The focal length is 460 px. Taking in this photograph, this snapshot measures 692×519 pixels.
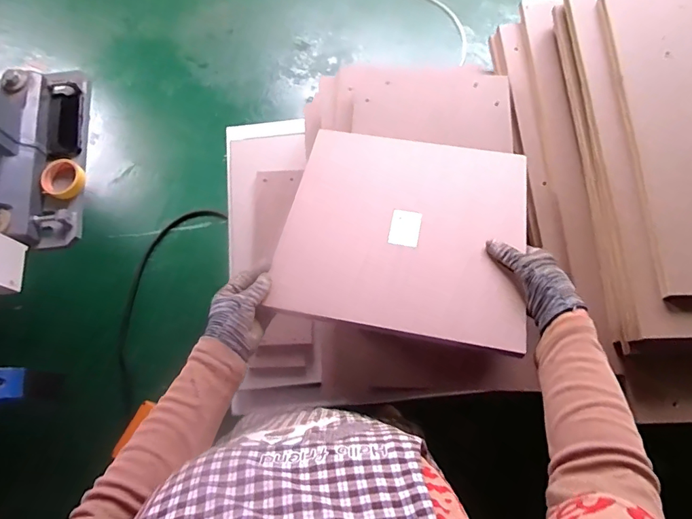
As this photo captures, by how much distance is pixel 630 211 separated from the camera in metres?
0.704

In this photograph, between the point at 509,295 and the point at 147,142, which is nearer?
the point at 509,295

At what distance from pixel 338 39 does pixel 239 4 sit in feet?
1.580

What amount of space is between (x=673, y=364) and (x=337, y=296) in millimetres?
618

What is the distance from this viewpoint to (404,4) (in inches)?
80.80

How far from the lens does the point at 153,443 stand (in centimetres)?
47.4

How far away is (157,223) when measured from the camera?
181.2 centimetres

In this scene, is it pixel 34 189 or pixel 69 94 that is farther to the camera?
pixel 69 94

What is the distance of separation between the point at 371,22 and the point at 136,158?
3.889ft

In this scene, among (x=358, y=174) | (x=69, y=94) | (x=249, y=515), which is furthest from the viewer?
(x=69, y=94)

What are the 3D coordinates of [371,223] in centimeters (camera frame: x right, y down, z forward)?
(3.8, -5.3, 68.3)

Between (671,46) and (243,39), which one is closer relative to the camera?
(671,46)

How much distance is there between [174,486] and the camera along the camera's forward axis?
0.333 metres

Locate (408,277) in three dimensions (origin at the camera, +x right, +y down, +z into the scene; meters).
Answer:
(0.086, 0.025, 0.625)

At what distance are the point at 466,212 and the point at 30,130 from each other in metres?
1.010

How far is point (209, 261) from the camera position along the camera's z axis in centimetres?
176.1

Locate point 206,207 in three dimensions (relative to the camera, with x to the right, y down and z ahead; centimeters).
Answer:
(-56.4, -21.0, 184.3)

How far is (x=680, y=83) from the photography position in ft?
2.494

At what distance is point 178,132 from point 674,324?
5.935 ft

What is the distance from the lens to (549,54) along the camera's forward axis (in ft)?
2.872

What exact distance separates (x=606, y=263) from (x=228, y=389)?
0.600 meters

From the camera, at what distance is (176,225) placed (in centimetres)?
174.3

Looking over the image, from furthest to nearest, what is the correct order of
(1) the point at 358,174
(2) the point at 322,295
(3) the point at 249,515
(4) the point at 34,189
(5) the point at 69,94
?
1. (5) the point at 69,94
2. (4) the point at 34,189
3. (1) the point at 358,174
4. (2) the point at 322,295
5. (3) the point at 249,515
